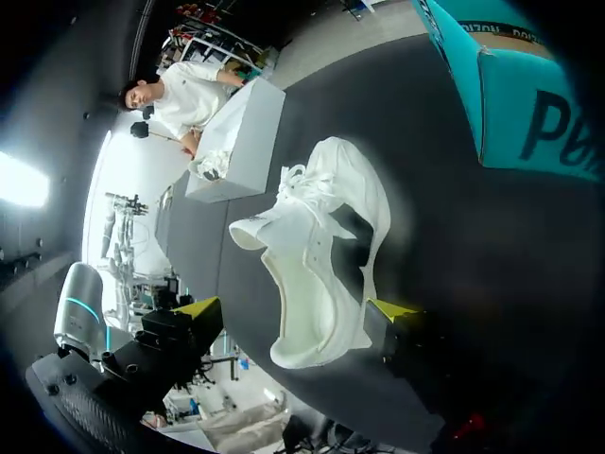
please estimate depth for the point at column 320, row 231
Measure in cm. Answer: 18 centimetres.
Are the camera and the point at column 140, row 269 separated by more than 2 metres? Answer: Yes.
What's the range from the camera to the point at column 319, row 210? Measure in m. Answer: 0.19 metres.
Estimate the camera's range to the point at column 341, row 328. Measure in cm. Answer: 17 centimetres.
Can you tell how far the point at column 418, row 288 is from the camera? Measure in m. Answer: 0.19 metres.
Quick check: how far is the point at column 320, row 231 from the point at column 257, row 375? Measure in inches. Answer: 79 inches.
